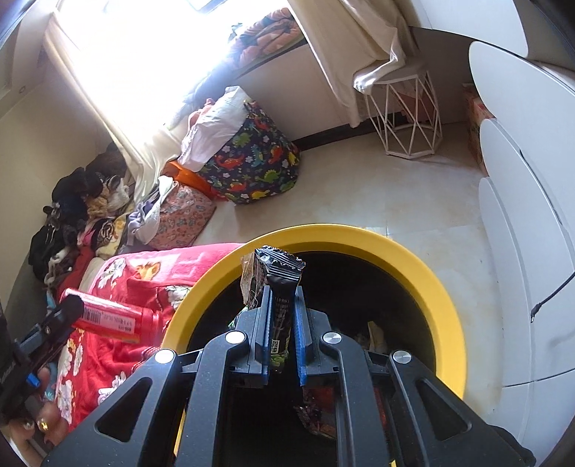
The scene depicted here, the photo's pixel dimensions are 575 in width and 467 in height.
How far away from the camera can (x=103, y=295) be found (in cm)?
48.5

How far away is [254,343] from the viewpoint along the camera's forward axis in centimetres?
7.9

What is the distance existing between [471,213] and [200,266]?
2.807 feet

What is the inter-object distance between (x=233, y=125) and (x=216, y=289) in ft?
3.104

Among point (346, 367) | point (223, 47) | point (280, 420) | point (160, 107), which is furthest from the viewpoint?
point (160, 107)

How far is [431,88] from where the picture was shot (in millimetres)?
673

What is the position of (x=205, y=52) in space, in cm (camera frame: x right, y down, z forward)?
(-59.0, -134.0, 119.6)

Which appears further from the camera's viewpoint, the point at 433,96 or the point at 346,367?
the point at 433,96

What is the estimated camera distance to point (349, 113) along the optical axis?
1017 millimetres

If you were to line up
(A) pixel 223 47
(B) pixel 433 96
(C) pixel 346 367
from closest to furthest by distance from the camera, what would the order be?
(C) pixel 346 367
(B) pixel 433 96
(A) pixel 223 47

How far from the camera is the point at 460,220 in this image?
2.072 ft

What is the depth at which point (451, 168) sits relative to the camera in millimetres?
771

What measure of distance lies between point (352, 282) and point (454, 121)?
121.7 centimetres

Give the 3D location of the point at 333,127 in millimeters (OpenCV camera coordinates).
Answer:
(282, -642, 1251)

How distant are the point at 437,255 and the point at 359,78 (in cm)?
76.0

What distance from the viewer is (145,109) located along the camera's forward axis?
1285mm

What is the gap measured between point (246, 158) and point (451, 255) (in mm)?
975

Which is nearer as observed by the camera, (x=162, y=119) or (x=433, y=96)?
(x=433, y=96)

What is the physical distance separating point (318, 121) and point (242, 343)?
1.385m

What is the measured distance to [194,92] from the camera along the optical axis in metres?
1.196

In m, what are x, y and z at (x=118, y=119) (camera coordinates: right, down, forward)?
(-1.266, -0.871, 1.206)

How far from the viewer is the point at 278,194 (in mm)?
1285

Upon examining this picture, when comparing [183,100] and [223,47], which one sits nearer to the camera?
[223,47]
